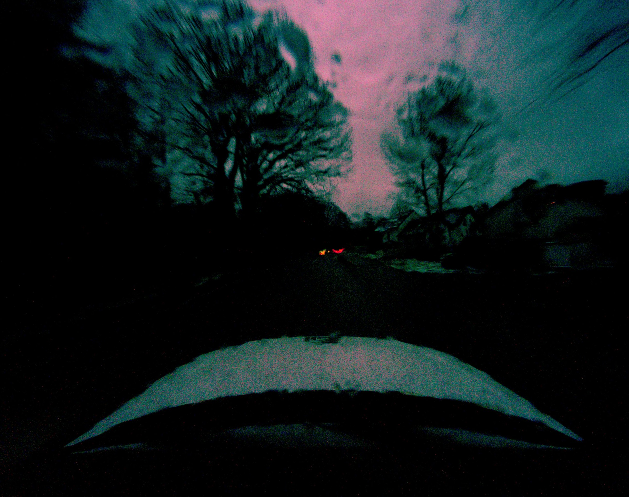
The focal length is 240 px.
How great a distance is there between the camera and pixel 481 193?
75.9 feet

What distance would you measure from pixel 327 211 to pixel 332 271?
25.2ft

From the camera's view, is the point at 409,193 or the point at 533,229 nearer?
the point at 409,193

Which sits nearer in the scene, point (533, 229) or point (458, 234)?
point (533, 229)

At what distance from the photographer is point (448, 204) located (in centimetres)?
2507

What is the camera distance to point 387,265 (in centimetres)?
1883

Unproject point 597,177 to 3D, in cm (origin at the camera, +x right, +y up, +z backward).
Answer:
(802, 197, -678)

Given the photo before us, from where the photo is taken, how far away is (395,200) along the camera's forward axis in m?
25.1

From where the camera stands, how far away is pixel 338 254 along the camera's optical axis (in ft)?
257

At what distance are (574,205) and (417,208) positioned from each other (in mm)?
19211

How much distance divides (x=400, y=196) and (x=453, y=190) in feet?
16.1

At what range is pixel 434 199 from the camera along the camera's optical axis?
27.9 m

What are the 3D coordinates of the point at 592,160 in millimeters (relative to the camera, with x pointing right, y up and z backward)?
(7636, 2397, -6569)

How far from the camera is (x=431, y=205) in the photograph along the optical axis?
954 inches

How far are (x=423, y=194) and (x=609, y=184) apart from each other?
54.2ft

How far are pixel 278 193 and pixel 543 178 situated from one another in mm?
34482

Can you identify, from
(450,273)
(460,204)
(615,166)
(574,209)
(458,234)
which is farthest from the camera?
(458,234)

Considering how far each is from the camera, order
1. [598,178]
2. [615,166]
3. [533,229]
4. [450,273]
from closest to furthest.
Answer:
[598,178], [615,166], [450,273], [533,229]

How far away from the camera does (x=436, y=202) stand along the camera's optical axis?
76.3 ft

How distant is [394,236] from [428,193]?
106 feet

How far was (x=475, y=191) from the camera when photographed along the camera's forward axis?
23153 millimetres

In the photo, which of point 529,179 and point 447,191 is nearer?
point 447,191

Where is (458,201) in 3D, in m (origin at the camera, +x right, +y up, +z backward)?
(14.43, 4.67, -24.31)
